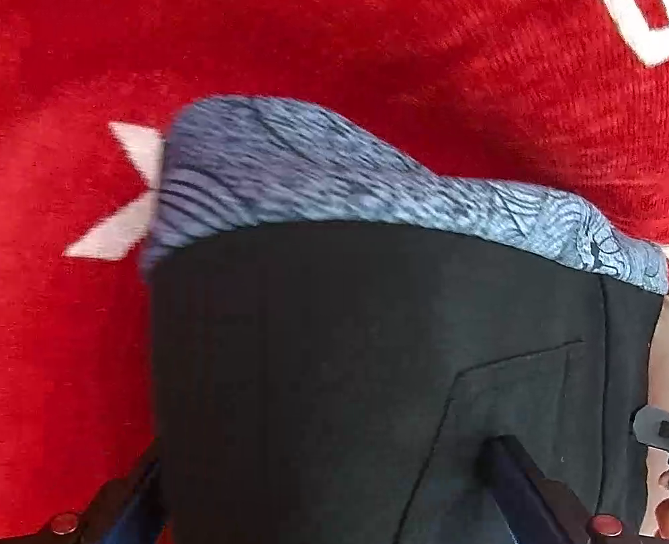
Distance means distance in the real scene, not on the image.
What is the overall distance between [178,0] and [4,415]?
0.374 ft

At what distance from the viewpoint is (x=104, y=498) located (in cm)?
6.8

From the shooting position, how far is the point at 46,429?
8.3 centimetres

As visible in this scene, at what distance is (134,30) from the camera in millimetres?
89

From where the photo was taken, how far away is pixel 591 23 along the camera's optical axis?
7.6 cm

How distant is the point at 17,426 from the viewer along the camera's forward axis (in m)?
0.079

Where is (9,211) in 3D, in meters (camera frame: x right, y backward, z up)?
(-0.089, -0.087, 0.020)

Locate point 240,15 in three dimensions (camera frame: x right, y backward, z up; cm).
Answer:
(-2.3, -8.8, 6.6)

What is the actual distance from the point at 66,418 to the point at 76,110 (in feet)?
0.285

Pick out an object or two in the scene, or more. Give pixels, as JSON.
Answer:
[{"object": "pants", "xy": [367, 403]}]

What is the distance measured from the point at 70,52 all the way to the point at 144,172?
46 mm

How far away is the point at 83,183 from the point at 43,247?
2.1cm

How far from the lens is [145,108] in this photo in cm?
10.8

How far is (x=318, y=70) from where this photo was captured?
0.115m

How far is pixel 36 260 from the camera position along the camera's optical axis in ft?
0.291
